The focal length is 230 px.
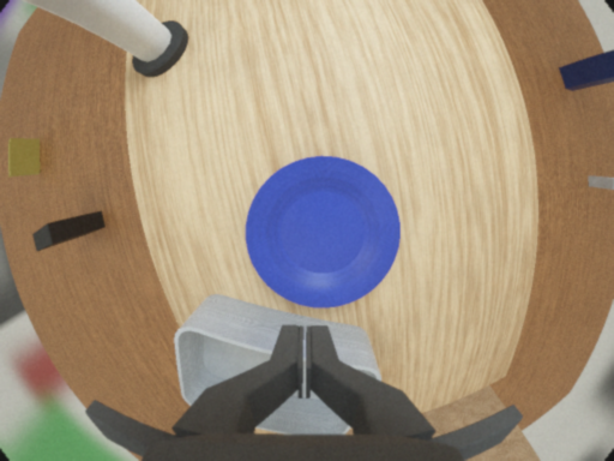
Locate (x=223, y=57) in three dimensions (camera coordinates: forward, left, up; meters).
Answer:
(0.222, 0.104, 0.216)

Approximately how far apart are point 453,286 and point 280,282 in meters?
0.236

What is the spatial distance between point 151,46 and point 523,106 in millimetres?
529

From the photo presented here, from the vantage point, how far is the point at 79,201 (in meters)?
1.086

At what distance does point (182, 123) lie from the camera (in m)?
0.241

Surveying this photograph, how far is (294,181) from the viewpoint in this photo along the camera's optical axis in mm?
241

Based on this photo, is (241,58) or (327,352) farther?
(241,58)

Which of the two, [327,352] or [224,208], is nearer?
[327,352]

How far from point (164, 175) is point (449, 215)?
36.3cm

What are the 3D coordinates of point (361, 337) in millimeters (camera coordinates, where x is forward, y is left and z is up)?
(264, -68, -133)

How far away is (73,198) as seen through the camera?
1.084 meters

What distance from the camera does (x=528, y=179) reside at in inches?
9.35

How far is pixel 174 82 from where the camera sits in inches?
9.02

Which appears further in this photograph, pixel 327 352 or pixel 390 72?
pixel 390 72

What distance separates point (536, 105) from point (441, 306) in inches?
69.02

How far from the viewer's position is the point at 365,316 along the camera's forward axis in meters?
0.285

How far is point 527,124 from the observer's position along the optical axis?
0.219 metres
